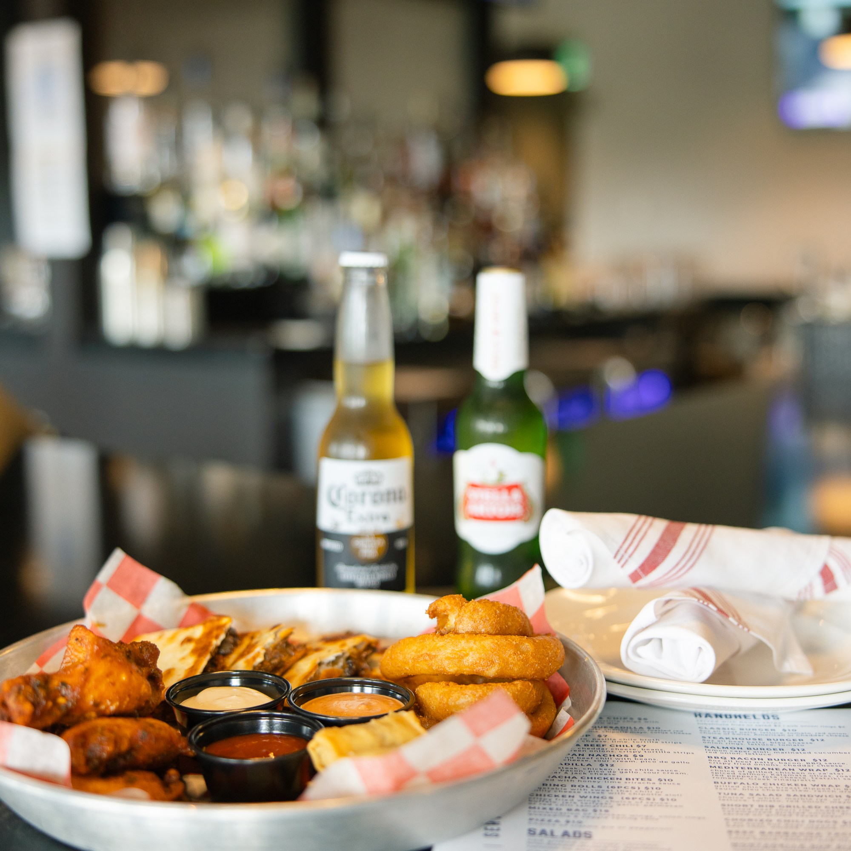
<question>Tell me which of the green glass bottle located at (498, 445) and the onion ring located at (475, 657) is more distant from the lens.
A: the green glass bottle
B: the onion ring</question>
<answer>A</answer>
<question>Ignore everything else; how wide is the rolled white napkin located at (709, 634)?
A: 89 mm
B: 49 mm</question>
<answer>B</answer>
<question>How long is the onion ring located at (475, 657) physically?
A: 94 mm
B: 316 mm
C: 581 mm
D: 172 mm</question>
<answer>A</answer>
